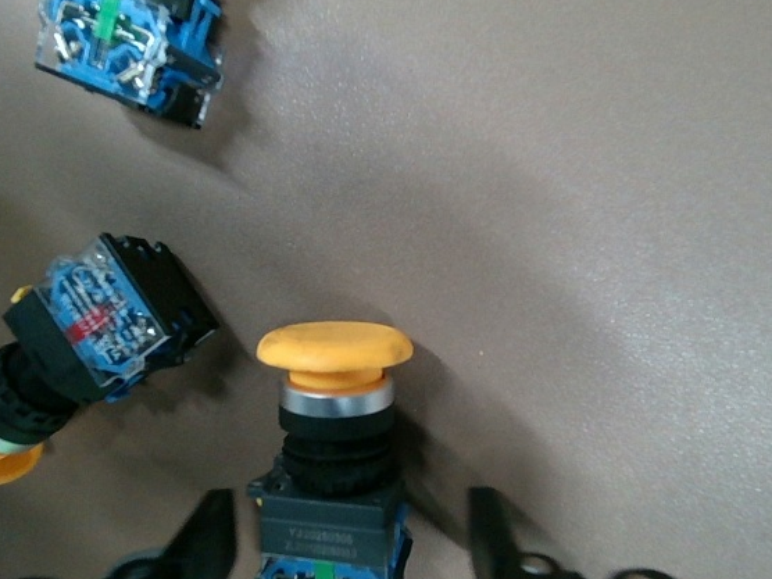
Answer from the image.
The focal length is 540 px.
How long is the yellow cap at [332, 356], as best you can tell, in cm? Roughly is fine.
4
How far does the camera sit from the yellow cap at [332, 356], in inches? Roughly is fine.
5
